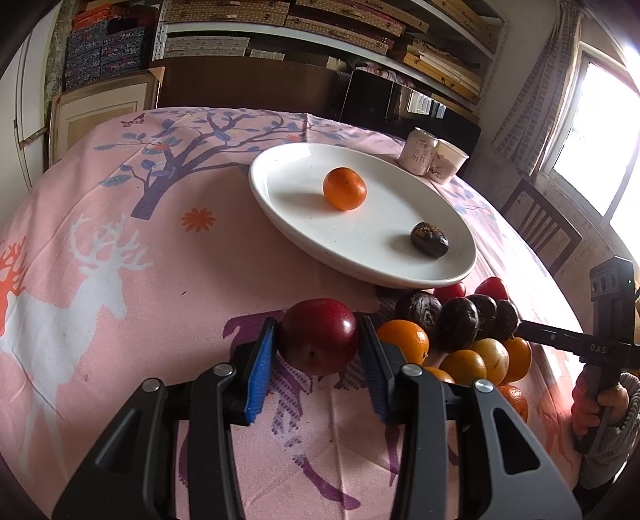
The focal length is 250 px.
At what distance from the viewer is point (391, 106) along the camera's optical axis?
100.3 cm

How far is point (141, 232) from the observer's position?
0.171 m

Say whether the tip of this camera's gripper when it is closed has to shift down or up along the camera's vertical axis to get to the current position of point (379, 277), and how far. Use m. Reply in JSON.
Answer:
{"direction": "up", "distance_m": 0.026}

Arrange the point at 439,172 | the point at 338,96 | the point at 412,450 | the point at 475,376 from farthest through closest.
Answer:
the point at 338,96
the point at 439,172
the point at 475,376
the point at 412,450

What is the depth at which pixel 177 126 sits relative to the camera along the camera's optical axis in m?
0.340

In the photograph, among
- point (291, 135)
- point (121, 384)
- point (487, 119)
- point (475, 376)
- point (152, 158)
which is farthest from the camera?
point (487, 119)

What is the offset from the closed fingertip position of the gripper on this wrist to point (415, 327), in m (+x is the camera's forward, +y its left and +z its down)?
(0.001, -0.057, 0.002)

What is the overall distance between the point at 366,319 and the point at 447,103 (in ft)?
5.149

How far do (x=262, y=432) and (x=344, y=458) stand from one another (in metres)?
0.047

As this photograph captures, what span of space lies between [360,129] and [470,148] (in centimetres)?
115.8

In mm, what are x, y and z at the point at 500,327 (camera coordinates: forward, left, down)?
(167, -162, 56)

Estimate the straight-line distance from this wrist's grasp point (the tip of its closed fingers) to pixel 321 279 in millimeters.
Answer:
63

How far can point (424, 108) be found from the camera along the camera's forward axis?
1.040m

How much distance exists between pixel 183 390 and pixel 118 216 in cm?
19.4

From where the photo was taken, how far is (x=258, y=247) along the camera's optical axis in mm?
195

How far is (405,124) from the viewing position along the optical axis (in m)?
1.088

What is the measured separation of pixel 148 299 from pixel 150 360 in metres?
0.044

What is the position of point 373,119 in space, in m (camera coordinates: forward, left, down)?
(1.041, -0.281, -0.710)

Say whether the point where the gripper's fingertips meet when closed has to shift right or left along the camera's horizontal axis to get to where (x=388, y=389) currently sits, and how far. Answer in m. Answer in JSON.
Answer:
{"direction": "right", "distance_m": 0.024}

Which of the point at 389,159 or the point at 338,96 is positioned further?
the point at 338,96

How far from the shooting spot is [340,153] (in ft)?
1.076

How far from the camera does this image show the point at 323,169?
0.313 m

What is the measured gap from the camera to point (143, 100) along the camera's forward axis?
26.59 inches

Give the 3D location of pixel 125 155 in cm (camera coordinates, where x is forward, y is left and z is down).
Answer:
(24.2, 26.9, -15.1)

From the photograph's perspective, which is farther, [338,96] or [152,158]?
[338,96]

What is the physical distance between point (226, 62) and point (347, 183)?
3.430 ft

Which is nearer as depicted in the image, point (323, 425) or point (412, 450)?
point (412, 450)
